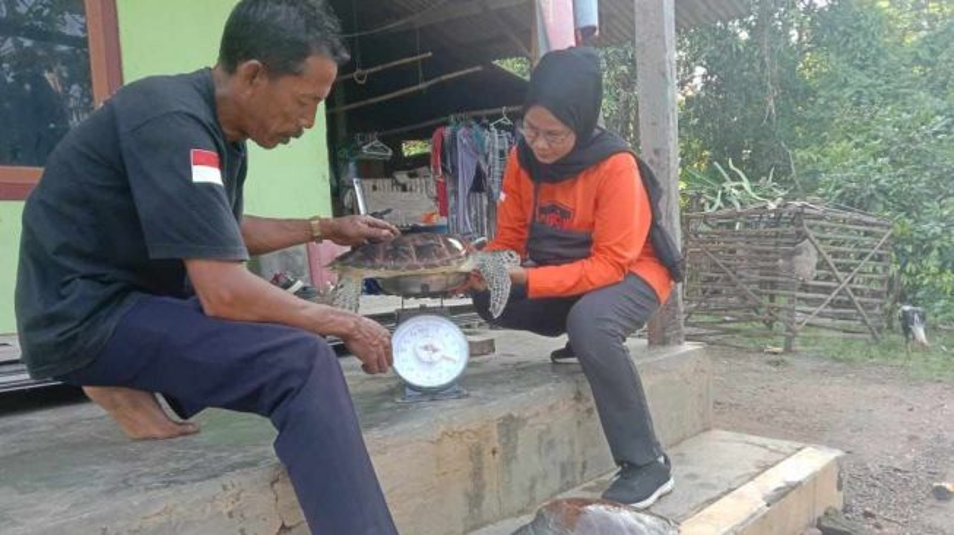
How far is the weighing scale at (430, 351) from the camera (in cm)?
255.5
